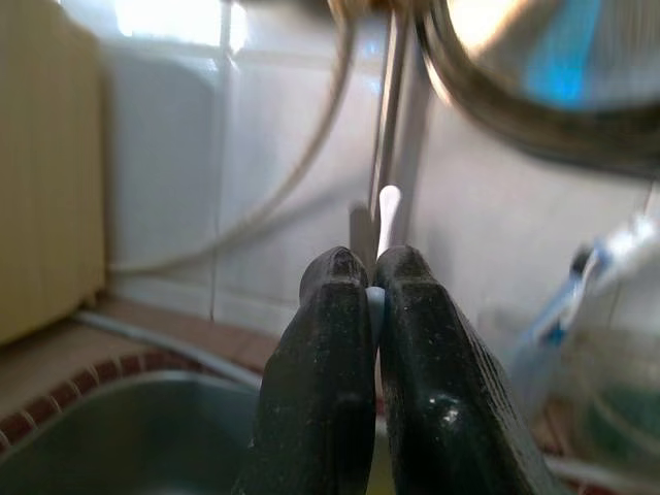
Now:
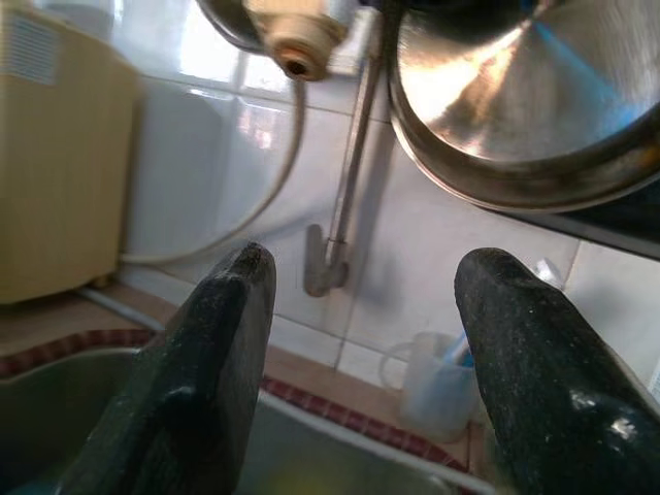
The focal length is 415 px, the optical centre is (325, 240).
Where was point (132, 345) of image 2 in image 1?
[149, 373]
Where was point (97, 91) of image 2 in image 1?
[54, 67]
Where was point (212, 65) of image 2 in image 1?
[191, 23]
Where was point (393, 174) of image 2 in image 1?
[430, 134]
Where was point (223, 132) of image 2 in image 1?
[216, 105]
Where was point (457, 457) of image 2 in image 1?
[547, 440]
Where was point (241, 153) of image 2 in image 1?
[242, 128]
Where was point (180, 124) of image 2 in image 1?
[161, 100]
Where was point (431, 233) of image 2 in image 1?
[480, 196]
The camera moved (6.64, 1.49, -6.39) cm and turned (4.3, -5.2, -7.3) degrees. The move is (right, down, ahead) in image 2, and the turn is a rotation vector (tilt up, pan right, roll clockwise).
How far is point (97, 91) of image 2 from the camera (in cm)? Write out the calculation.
Match in image 1: (54, 67)
Lens distortion: small
With the camera's turn undone = (54, 67) rotated by (-4.3, 5.2, 7.3) degrees = (132, 82)
Parallax in x = 132 - 97 = 35 px
Pixels from centre = 132 - 325 = -193 px
Depth = (focal length * move right - pixels from centre * move ahead) / parallax = (415 * 6.64 - (-193) * (-6.39)) / 35 = (2755.6 - 1233.27) / 35 = 1522.33 / 35 = 43.5 cm
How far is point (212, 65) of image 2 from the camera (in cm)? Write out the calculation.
Match in image 1: (191, 23)
Lens distortion: small
With the camera's turn undone = (191, 23) rotated by (-4.3, 5.2, 7.3) degrees = (260, 53)
Parallax in x = 260 - 212 = 48 px
Pixels from centre = 260 - 325 = -65 px
Depth = (focal length * move right - pixels from centre * move ahead) / parallax = (415 * 6.64 - (-65) * (-6.39)) / 48 = (2755.6 - 415.35) / 48 = 2340.25 / 48 = 48.8 cm
